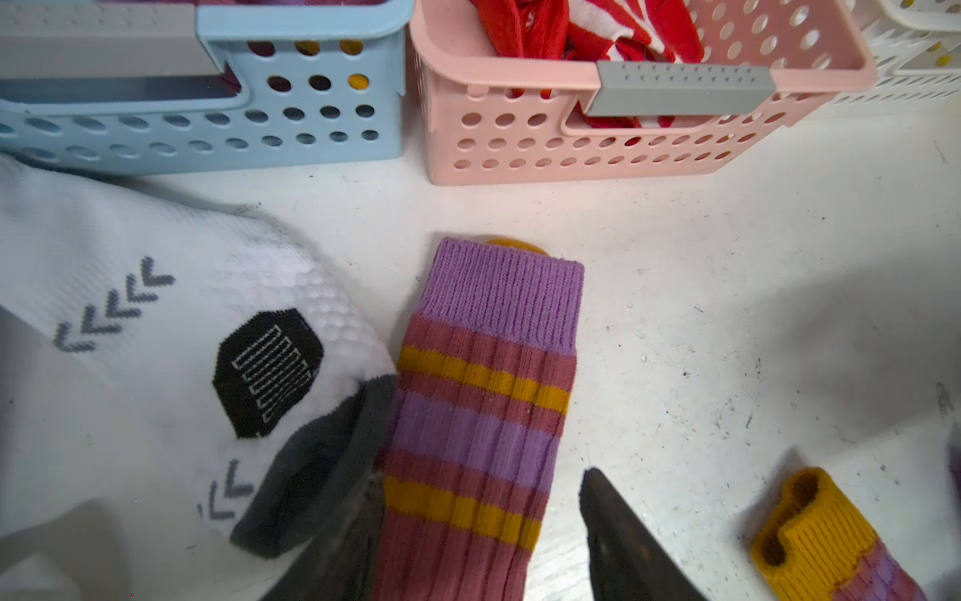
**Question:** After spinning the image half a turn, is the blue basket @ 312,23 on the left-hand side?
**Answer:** no

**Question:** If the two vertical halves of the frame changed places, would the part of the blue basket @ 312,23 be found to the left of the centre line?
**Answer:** no

